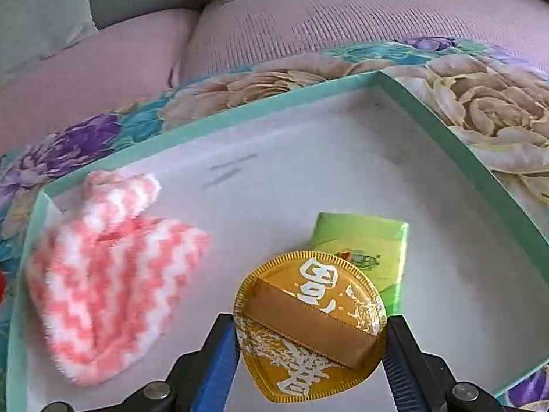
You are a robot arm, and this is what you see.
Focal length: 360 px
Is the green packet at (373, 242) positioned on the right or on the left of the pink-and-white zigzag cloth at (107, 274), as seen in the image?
Right.

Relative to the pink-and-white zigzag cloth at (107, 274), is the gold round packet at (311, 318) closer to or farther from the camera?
Closer.

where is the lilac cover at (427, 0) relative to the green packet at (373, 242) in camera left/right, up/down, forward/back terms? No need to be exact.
6 inches to the right, 15 inches up, 12 inches forward.

